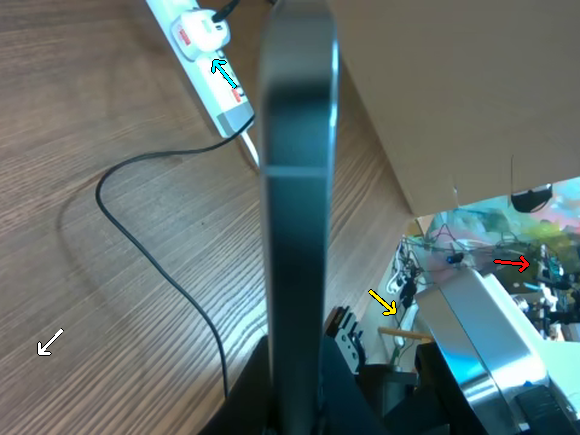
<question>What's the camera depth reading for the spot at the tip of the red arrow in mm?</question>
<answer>roughly 2078 mm</answer>
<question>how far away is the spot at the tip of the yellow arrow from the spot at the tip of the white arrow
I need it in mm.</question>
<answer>roughly 2287 mm</answer>
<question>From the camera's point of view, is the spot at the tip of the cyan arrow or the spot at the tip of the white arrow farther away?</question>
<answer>the spot at the tip of the cyan arrow</answer>
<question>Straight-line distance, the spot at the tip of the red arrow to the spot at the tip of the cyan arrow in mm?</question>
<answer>roughly 2146 mm</answer>
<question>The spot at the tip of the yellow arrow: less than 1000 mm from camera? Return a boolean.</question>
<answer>false</answer>
